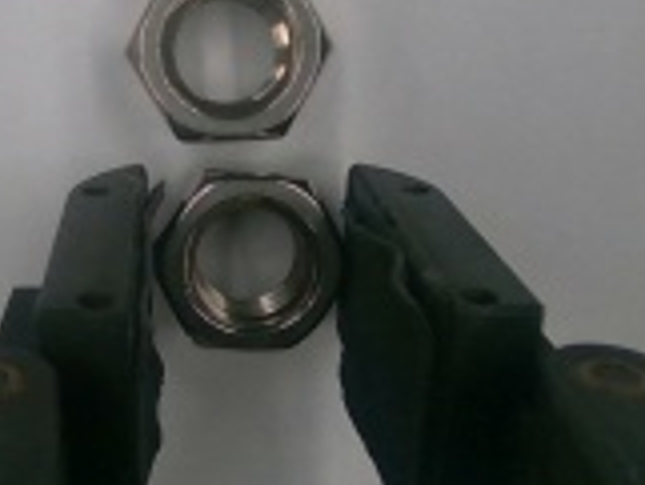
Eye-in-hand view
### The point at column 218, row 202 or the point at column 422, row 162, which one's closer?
point at column 218, row 202

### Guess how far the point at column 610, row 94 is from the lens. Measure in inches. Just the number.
4.6

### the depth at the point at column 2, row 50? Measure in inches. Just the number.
4.0

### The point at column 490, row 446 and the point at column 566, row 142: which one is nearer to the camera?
point at column 490, row 446

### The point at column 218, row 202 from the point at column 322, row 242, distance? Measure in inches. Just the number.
0.4

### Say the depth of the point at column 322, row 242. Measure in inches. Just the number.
3.6

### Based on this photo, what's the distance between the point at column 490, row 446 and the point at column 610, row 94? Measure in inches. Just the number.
2.4

